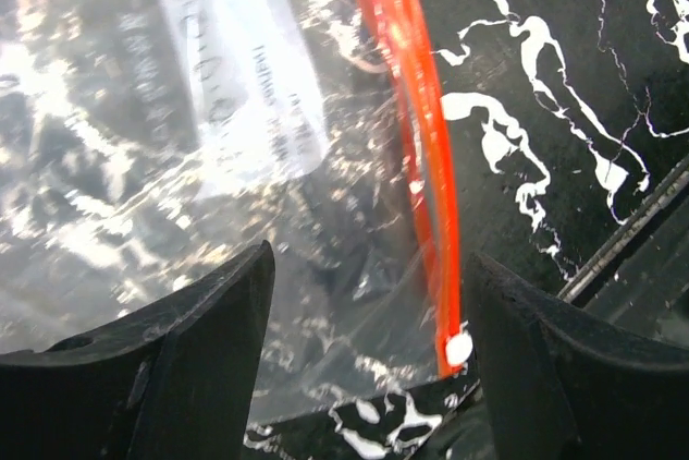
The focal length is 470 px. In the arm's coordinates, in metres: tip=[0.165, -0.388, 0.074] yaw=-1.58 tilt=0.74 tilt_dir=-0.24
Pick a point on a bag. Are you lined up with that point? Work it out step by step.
Bag: pixel (180, 111)
Where the gripper would land if it went straight down: (342, 224)
Error right in the picture ≈ -0.064 m
Error up in the picture ≈ 0.048 m
Picture right, in the arm's axes = (cos(yaw), sin(yaw)) = (cos(-1.58), sin(-1.58)) = (-0.009, -1.000)
Picture up, in the arm's axes = (-sin(yaw), cos(yaw)) = (1.000, -0.009)
Move = error right · picture right + error up · picture up = -0.064 · (-0.009, -1.000) + 0.048 · (1.000, -0.009) = (0.049, 0.064) m
Target = tip + move = (0.165, -0.388) + (0.049, 0.064) = (0.214, -0.324) m
Length of the move = √(0.049² + 0.064²) = 0.081 m
Lined up (within 0.02 m)? 0.081 ≥ 0.02, so no
